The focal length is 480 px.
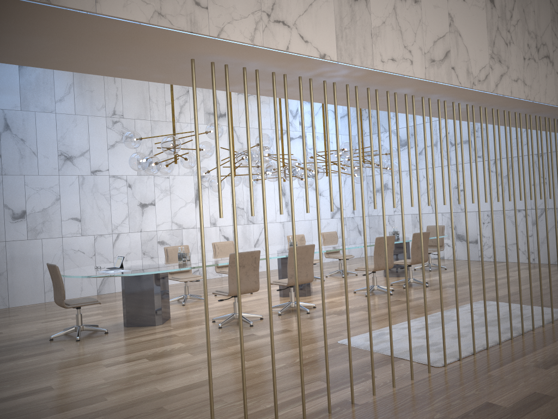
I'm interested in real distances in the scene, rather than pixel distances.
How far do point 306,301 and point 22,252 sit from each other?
18.3ft

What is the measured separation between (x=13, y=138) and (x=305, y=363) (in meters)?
7.55

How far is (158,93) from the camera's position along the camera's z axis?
11.1 metres

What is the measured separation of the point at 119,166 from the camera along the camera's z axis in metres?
10.5

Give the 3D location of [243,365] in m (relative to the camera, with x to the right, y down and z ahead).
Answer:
(-0.22, 1.00, 3.09)

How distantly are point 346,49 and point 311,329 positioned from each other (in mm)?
3746

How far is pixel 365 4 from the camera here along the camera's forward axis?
354cm

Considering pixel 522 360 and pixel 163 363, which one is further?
pixel 163 363

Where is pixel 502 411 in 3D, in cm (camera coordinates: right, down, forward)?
(157, 142, 340)

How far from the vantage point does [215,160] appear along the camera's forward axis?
11900mm

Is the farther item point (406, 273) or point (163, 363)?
point (163, 363)

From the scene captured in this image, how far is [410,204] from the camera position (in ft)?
45.5

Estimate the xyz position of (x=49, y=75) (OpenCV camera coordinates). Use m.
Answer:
(-4.59, -2.68, 9.68)

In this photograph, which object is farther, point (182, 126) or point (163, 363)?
point (182, 126)

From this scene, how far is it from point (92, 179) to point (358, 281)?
5.92 m

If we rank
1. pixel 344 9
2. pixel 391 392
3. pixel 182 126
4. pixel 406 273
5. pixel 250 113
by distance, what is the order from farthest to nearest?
pixel 250 113 → pixel 182 126 → pixel 406 273 → pixel 391 392 → pixel 344 9

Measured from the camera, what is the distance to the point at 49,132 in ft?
31.6

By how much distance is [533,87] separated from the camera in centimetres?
506

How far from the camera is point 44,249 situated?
950 cm

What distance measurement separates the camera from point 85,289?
993 cm

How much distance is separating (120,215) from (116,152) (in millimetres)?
1367

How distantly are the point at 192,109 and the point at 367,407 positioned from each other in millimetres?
9284

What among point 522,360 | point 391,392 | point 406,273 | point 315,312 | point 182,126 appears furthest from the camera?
point 182,126
